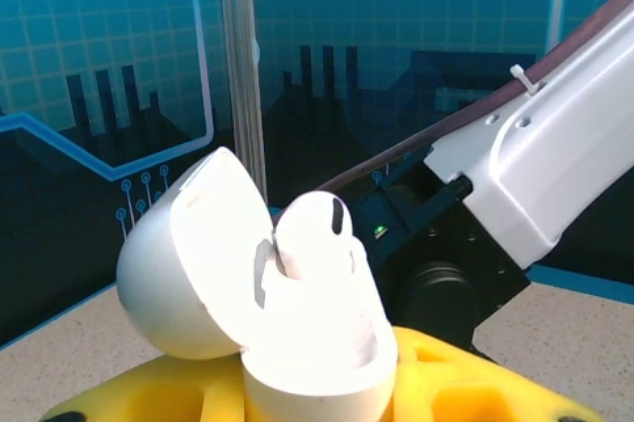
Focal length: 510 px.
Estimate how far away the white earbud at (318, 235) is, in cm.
9.8
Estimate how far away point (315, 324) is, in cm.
7.1
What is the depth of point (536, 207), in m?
0.217
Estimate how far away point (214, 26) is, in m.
0.858
